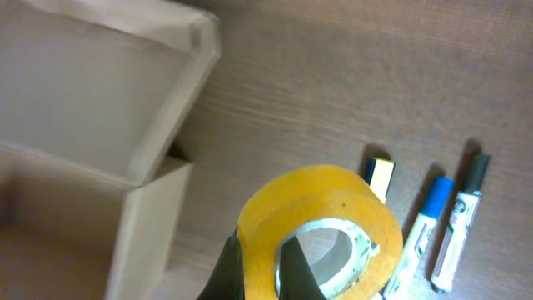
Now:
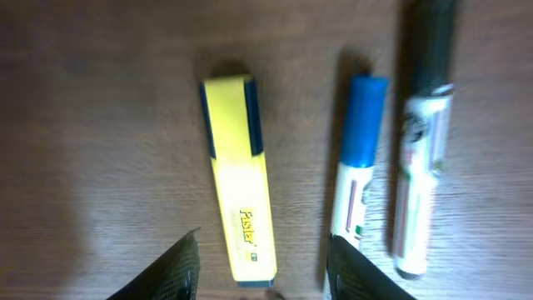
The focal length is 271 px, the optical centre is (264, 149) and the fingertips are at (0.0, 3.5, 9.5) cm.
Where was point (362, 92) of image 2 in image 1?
[439, 183]
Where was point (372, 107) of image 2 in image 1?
[443, 191]
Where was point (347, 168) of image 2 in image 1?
[423, 216]
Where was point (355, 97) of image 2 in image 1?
[435, 185]
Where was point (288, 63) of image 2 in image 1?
[408, 161]
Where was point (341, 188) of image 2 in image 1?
[417, 226]
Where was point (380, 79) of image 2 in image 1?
[450, 180]
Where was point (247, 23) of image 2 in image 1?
[397, 139]
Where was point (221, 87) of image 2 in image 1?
[384, 163]
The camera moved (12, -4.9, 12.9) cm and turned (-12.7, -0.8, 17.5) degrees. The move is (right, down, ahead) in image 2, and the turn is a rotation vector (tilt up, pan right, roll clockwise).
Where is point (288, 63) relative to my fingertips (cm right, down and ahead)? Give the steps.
In image 1: (408, 161)
Lens distortion: small
Corrected for the turn = (408, 161) rotated by (12.7, 0.8, -17.5) degrees = (405, 54)
Disparity in x = 405 − 288 = 117 px
Pixels from centre = 405 − 264 = 141 px
Depth = (focal length × move right − pixels from centre × move ahead) / disparity = (271 × 12 − 141 × 12.9) / 117 = (3252 − 1818.9) / 117 = 1433.1 / 117 = 12.2 cm
Right of the camera = (x − centre x) × depth / focal length = (288 − 264) × 12.2 / 271 = 1.1 cm
Down from the camera = (y − centre y) × depth / focal length = (63 − 149) × 12.2 / 271 = -3.9 cm
From the fingertips = (right, down, depth) − fingertips = (1.1, -3.9, 12.2) − (0.0, 3.5, 9.5) = (1.1, -7.4, 2.7) cm
If I closed now, would that point be between the fingertips? no
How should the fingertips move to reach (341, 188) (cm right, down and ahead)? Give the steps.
In image 1: (417, 226)
Lens distortion: small
Corrected for the turn = (417, 226) rotated by (12.7, 0.8, -17.5) degrees = (426, 116)
Disparity in x = 426 − 341 = 85 px
Pixels from centre = 426 − 264 = 162 px
Depth = (focal length × move right − pixels from centre × move ahead) / disparity = (271 × 12 − 162 × 12.9) / 85 = (3252 − 2089.8) / 85 = 1162.2 / 85 = 13.7 cm
Right of the camera = (x − centre x) × depth / focal length = (341 − 264) × 13.7 / 271 = 3.9 cm
Down from the camera = (y − centre y) × depth / focal length = (188 − 149) × 13.7 / 271 = 2.0 cm
From the fingertips = (right, down, depth) − fingertips = (3.9, 2.0, 13.7) − (0.0, 3.5, 9.5) = (3.9, -1.5, 4.2) cm
If I closed now, would that point be between the fingertips? no
